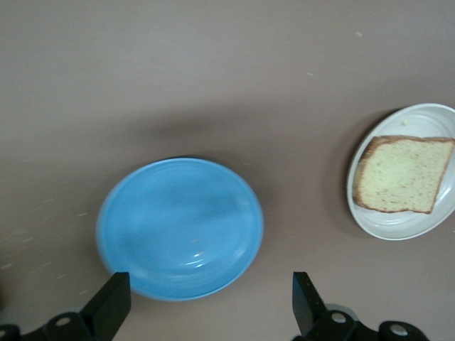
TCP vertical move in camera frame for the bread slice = Up.
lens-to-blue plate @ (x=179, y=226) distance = 36.0 centimeters.
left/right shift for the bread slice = 25.5 centimeters right.
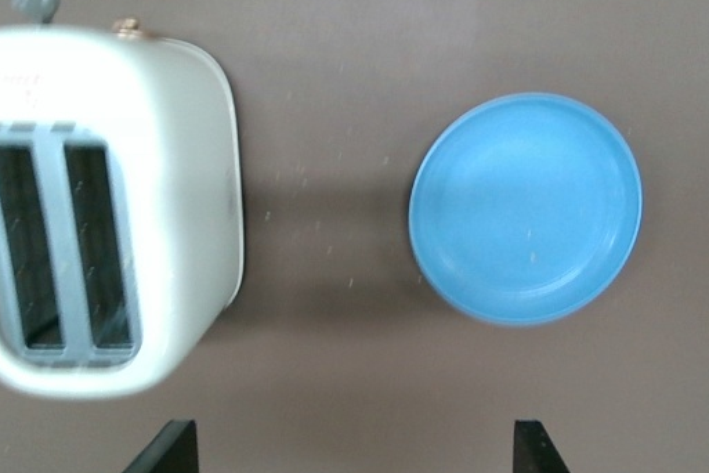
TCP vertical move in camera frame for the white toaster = Up.
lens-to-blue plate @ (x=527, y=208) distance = 47.1 centimeters.
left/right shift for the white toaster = 17.5 centimeters left.
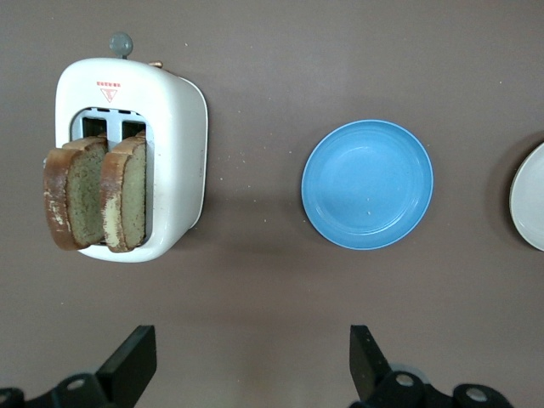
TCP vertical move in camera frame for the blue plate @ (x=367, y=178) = Up.
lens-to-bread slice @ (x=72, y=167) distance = 28.9 centimeters.
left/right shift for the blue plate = 15.3 centimeters right.
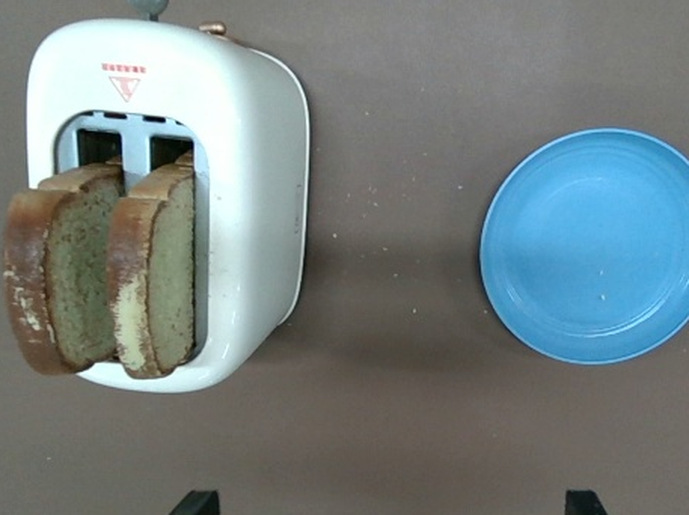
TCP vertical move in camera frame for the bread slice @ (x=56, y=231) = Up.
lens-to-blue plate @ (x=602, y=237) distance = 49.7 centimeters.
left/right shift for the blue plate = 15.5 centimeters right.
